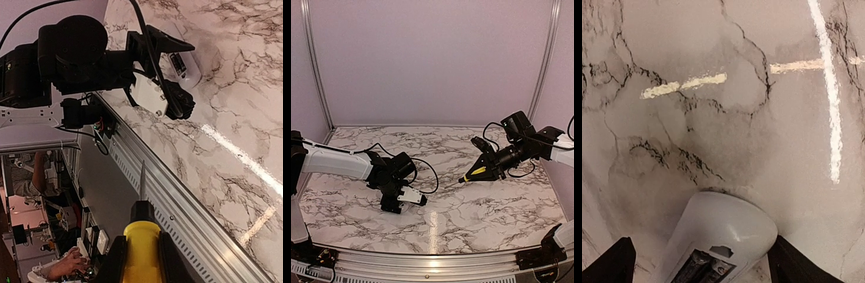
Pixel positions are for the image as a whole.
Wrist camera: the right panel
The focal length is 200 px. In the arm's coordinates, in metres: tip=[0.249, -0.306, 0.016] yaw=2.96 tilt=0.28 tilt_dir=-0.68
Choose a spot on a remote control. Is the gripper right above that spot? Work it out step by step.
Remote control: pixel (726, 227)
Where the gripper would land: (700, 249)
Offset right in the picture ≈ 0.012 m
Offset up in the picture ≈ 0.021 m
Picture right, in the arm's axes = (cos(yaw), sin(yaw)) = (cos(2.96), sin(2.96)) = (-0.984, 0.181)
Picture up, in the arm's axes = (-sin(yaw), cos(yaw)) = (-0.181, -0.984)
Move = offset right × picture right + offset up × picture up = 0.012 × (-0.984, 0.181) + 0.021 × (-0.181, -0.984) = (-0.016, -0.018) m
Goal = tip + move = (0.249, -0.306) + (-0.016, -0.018) = (0.233, -0.324) m
Length of the move = √((-0.016)² + (-0.018)²) = 0.024 m
Lined up (within 0.02 m)? 0.024 ≥ 0.02, so no
